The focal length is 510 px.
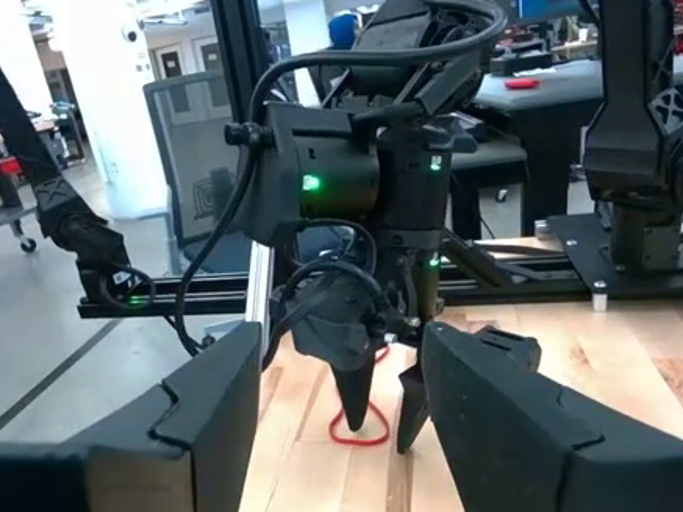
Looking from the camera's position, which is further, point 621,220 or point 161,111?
point 161,111

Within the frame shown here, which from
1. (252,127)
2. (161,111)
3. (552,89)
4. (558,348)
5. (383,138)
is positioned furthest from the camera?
(161,111)

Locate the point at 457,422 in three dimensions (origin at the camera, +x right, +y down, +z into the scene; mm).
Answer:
(20, 29, 89)

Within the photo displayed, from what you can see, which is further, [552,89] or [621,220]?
[552,89]

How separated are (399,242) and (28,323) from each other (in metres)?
2.968

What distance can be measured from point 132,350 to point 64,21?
2597mm

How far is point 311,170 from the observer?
0.265 metres

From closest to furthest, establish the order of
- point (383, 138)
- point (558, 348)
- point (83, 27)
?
point (383, 138)
point (558, 348)
point (83, 27)

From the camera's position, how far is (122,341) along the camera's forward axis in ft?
7.754

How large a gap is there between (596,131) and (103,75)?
3.864 meters

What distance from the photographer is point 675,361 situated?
1.355ft

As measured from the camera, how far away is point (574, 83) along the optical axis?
0.887 metres

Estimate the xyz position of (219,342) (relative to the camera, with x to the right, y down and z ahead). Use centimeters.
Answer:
(-2.2, 1.6, 9.1)

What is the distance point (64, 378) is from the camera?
2.098 meters

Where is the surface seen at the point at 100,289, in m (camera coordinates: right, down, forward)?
(-0.298, 0.042, 0.604)

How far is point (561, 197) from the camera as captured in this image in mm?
903

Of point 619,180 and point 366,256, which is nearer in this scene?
point 366,256

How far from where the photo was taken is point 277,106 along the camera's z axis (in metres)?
0.263

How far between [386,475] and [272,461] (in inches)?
3.21

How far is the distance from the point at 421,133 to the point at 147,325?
245.3 cm

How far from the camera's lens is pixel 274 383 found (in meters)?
0.449

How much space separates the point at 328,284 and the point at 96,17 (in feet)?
13.246

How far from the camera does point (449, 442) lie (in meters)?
0.093
